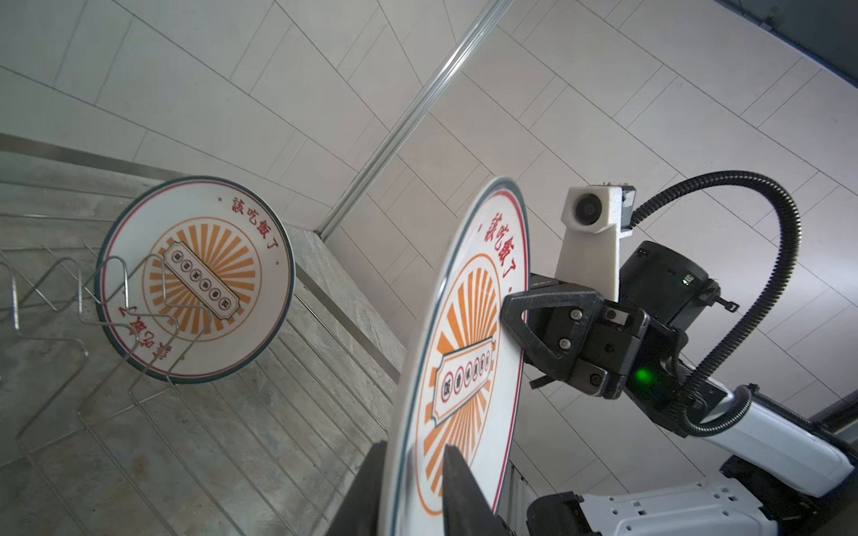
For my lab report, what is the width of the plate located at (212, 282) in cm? 15.9 cm.
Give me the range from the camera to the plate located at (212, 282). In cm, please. 28.0 cm.
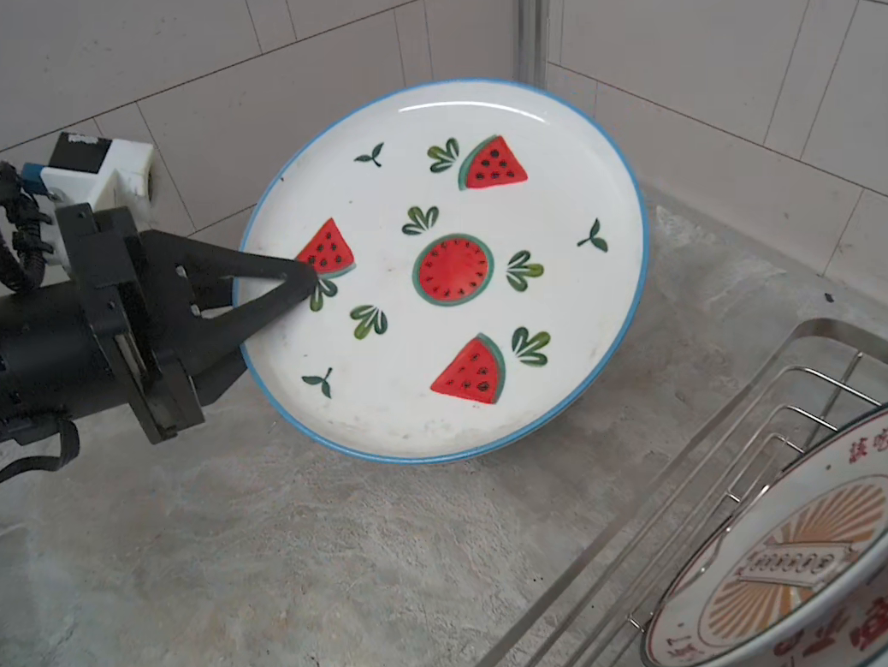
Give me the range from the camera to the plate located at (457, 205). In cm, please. 30.7 cm.
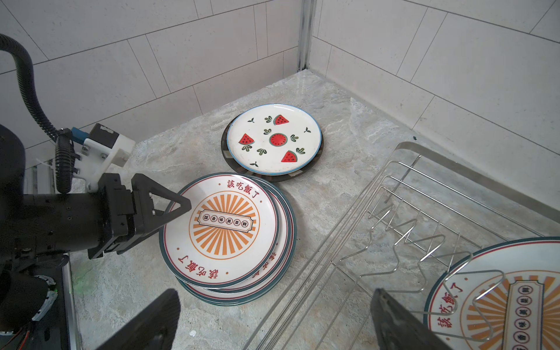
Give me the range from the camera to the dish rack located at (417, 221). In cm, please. 34.6 cm.
